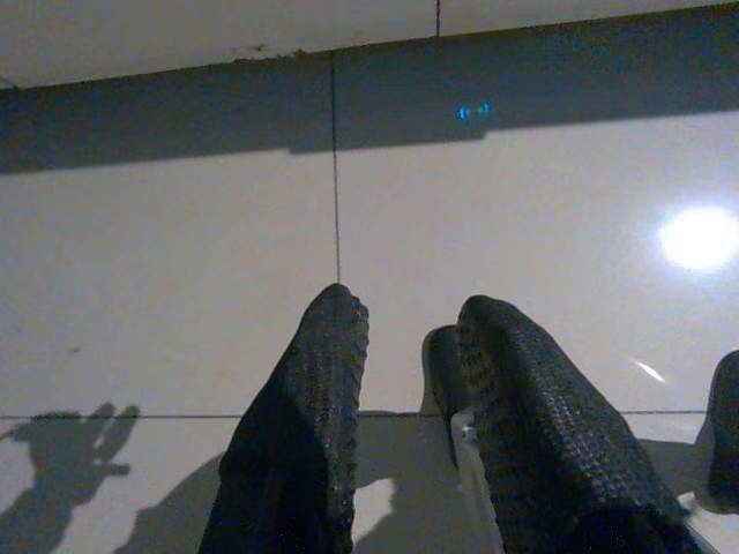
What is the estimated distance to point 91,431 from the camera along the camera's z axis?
0.681 meters

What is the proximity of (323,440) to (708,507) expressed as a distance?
26.85 inches

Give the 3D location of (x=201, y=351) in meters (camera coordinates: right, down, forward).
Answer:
(-0.247, 0.102, 0.678)

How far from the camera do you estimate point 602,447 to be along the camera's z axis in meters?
0.060

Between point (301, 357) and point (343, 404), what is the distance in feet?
0.033

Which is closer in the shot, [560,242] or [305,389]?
[305,389]

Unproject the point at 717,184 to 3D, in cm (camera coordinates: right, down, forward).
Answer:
(45.6, -12.9, 60.2)

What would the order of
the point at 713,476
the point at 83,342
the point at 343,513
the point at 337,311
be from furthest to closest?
the point at 83,342
the point at 713,476
the point at 337,311
the point at 343,513

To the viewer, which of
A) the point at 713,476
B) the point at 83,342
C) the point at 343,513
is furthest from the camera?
the point at 83,342

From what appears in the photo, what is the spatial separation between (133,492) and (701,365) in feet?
2.606

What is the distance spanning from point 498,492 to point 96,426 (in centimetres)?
76.1

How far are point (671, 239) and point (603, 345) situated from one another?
0.167 meters

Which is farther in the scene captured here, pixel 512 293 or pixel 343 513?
pixel 512 293

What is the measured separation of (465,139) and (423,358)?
0.307 meters

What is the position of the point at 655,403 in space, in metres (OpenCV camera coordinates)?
(0.370, 0.158, 0.599)

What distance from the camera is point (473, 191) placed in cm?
64.1

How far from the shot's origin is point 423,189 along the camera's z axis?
65.3 centimetres

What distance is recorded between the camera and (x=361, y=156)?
2.193ft

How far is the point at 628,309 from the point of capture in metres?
0.608

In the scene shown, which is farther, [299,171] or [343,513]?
[299,171]

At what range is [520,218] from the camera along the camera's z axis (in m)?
0.630

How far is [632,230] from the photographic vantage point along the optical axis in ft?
2.010

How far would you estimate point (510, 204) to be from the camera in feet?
2.076
